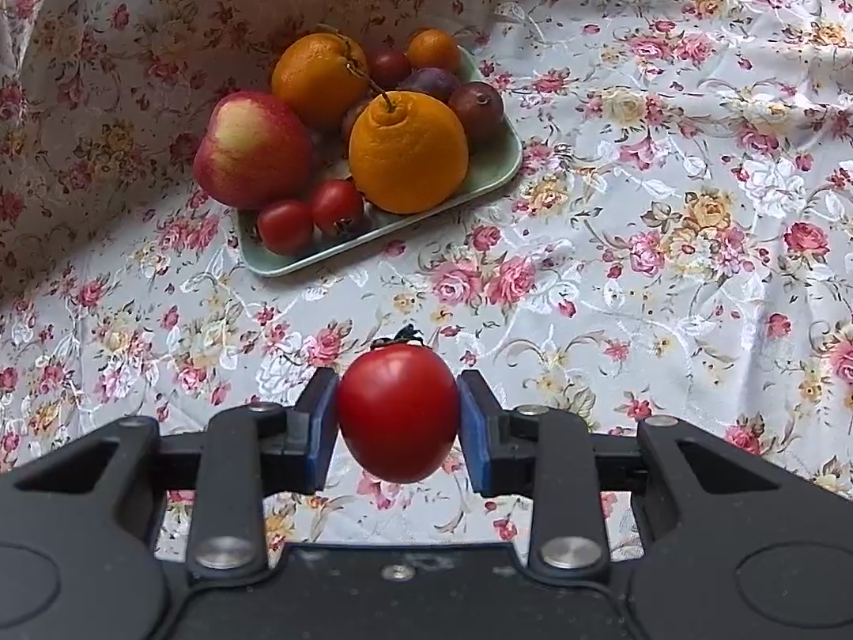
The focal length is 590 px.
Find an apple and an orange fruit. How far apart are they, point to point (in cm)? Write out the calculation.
Apple: at (251, 160), depth ≈ 33.4 cm
Orange fruit: at (409, 149), depth ≈ 30.7 cm
Gap across the image ≈ 9.1 cm
Depth gap = 33.4 - 30.7 = 2.7 cm
Distance = √(gap across the image² + depth gap²) = √(9.1² + 2.7²) = 9.5 cm
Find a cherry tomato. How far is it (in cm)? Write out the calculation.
Location: (396, 396)
Opposite edges: (352, 452), (447, 368)
Size in the image = √((447 - 352)² + (452 - 368)²) = 127 px
Actual size ≈ 2.8 cm
Distance from the camera = focal length × actual size / size in the image = 590 × 2.8 / 127 = 13.0 cm
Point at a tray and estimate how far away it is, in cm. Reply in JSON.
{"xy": [497, 160], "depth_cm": 34.9}
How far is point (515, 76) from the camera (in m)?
0.393
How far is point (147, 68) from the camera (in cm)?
37.4
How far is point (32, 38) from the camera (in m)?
0.337
